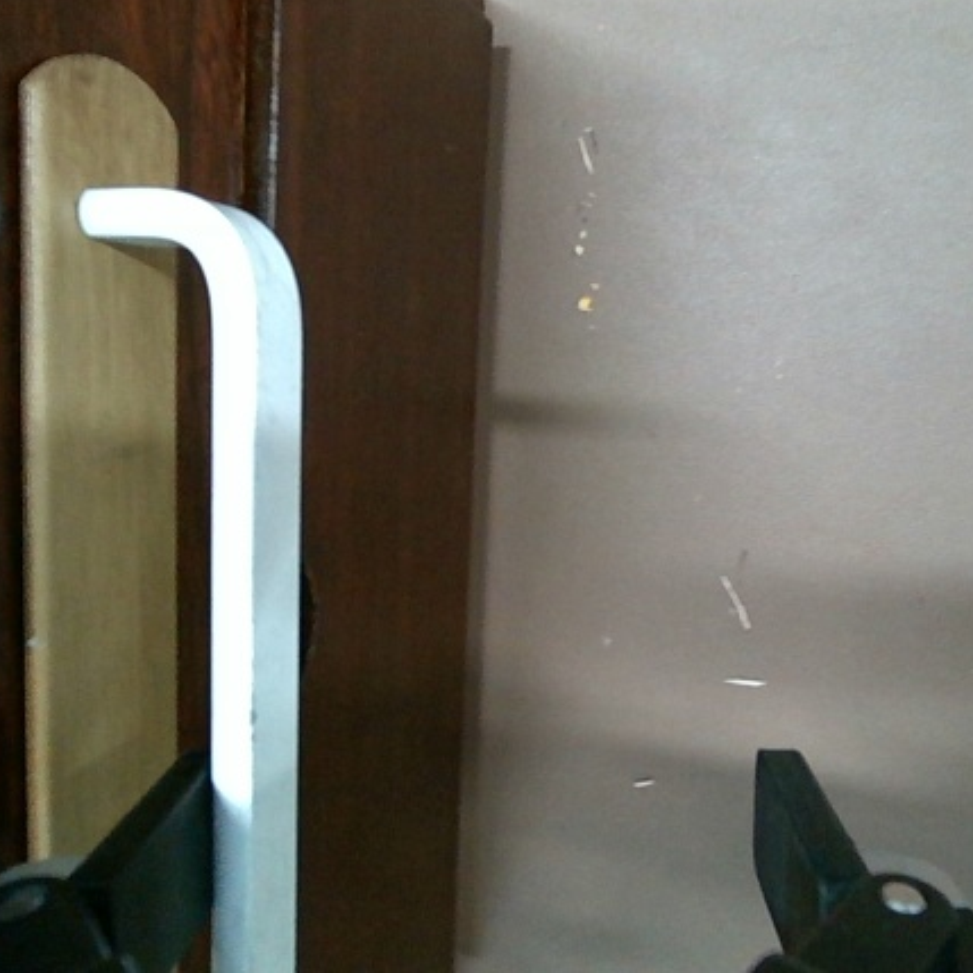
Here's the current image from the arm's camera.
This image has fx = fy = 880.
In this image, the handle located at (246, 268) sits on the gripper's left.
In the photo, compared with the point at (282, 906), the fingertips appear higher.
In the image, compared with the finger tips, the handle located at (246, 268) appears higher.
